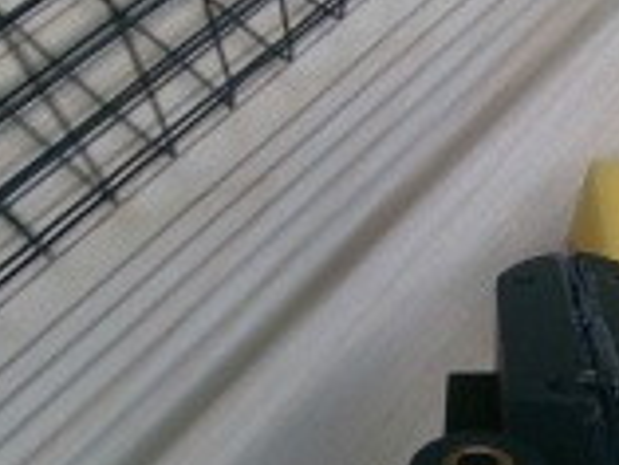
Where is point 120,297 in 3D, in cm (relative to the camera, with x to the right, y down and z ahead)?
(-3.0, 1.1, 14.9)

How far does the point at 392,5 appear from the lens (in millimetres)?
168

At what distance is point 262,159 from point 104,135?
0.090 ft

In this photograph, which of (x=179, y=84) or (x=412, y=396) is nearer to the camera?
(x=412, y=396)

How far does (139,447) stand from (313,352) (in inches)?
1.17

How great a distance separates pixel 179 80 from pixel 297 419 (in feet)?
0.22

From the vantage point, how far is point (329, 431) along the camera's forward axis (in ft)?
0.45

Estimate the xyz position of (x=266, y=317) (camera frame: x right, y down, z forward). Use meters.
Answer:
(-0.006, 0.014, 0.145)

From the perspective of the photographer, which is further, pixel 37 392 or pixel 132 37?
pixel 132 37

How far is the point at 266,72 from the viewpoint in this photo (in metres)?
0.16

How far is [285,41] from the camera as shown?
16.5cm

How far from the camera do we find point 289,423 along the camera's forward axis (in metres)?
0.14

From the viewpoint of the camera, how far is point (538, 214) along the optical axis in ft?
0.48

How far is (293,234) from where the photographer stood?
5.92 inches

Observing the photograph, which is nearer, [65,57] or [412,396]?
[412,396]

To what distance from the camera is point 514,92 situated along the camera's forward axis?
158mm

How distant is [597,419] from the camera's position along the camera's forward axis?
7.3 cm

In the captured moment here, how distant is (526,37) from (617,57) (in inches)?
0.71

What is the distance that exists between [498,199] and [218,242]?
4.9 centimetres

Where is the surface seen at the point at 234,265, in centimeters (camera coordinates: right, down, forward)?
(-1.2, 0.6, 14.9)

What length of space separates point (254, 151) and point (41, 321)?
4.4 centimetres
